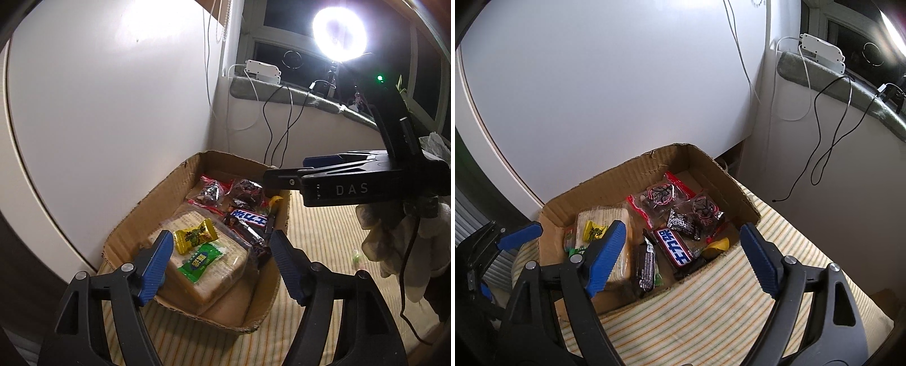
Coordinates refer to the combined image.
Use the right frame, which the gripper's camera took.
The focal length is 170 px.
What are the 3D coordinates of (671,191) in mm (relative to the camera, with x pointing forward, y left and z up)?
(233, 13, -18)

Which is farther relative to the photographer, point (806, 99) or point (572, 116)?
point (806, 99)

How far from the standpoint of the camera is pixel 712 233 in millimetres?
198

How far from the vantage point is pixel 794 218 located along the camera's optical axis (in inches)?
21.82

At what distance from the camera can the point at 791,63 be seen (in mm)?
309

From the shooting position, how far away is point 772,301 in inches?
6.05

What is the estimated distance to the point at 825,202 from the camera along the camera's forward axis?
408mm

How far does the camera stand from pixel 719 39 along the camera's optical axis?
0.26 metres

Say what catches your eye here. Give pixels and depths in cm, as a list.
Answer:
- white panel [596,84]: 19.2 cm
- yellow wrapper [717,246]: 17.1 cm
- slim black wrapped bar [645,266]: 16.6 cm
- striped cloth [708,310]: 16.0 cm
- small black glossy packet [685,224]: 21.2 cm

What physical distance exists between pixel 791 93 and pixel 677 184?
0.41 meters

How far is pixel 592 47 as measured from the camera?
0.501ft

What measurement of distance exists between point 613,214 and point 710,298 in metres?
0.16

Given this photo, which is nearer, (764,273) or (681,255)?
(764,273)

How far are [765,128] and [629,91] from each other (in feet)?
1.47

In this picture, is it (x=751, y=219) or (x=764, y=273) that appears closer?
(x=764, y=273)

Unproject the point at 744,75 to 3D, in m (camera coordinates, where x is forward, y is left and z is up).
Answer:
(0.368, -0.162, 0.264)

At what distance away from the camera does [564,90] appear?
6.52 inches

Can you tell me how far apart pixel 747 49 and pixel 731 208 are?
1.225ft
